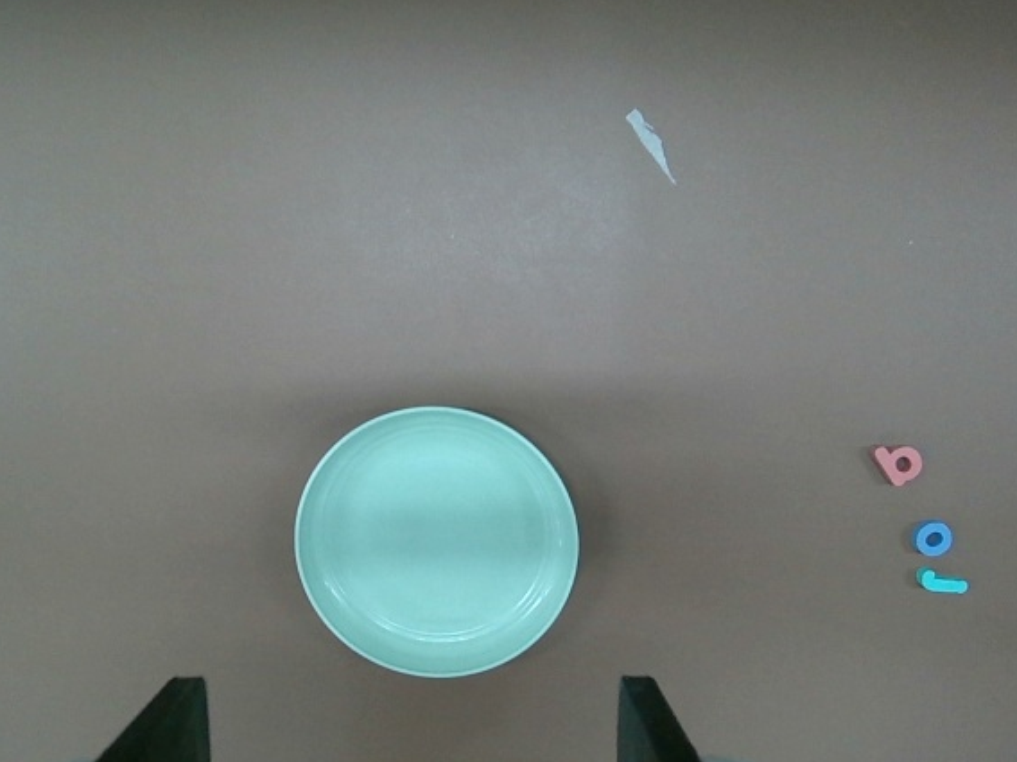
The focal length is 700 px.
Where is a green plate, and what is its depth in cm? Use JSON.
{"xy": [436, 529], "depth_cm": 50.8}
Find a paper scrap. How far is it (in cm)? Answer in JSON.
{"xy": [646, 133], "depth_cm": 45.4}
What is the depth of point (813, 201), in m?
0.456
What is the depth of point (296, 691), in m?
0.544
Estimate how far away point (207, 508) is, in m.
0.519
